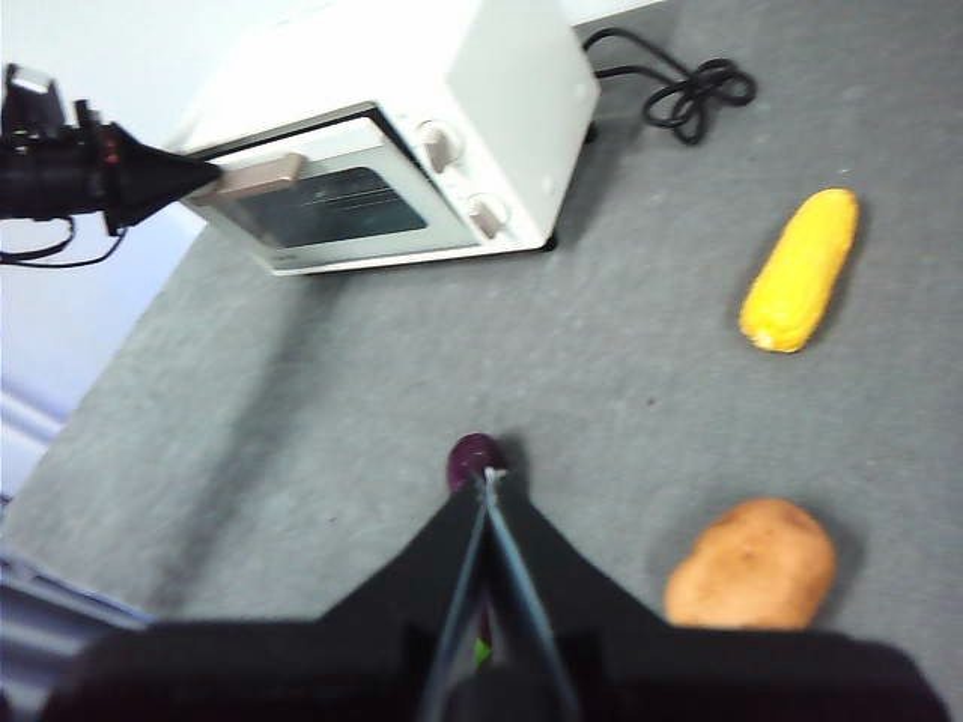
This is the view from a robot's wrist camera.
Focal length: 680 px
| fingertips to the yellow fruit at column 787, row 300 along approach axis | 291 mm |
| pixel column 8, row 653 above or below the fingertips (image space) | below |
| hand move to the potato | 130 mm to the right, 144 mm down, 156 mm forward |
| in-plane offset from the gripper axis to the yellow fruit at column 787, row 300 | 183 mm to the right, 46 mm down |
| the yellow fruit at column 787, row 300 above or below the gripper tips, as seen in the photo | above |
